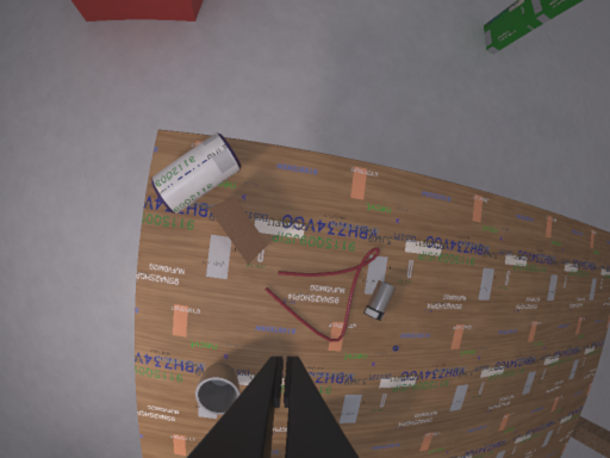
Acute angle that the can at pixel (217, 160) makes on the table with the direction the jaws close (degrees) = 33
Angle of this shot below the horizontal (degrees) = 79
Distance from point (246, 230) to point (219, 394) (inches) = 10.7
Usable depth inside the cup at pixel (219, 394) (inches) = 2.8
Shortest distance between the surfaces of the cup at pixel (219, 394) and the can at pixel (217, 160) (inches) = 9.4
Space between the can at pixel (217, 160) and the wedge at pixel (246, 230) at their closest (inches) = 1.0
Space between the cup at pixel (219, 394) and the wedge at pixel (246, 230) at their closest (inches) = 6.7
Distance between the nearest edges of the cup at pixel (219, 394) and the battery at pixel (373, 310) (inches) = 9.1
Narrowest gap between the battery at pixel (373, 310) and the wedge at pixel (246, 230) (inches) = 7.5
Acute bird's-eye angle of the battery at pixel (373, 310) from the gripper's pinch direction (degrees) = 64
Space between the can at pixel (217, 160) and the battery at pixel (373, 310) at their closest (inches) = 11.2
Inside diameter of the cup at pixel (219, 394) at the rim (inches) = 2.3
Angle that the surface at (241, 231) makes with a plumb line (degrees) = 30
